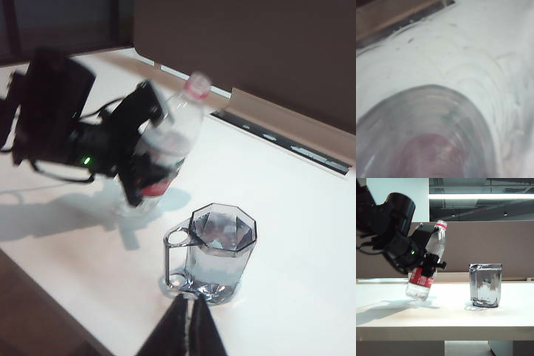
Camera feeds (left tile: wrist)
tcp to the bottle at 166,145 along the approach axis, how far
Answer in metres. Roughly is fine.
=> 0.31 metres
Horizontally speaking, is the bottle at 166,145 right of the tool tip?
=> No
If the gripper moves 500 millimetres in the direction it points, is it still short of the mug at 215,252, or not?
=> No
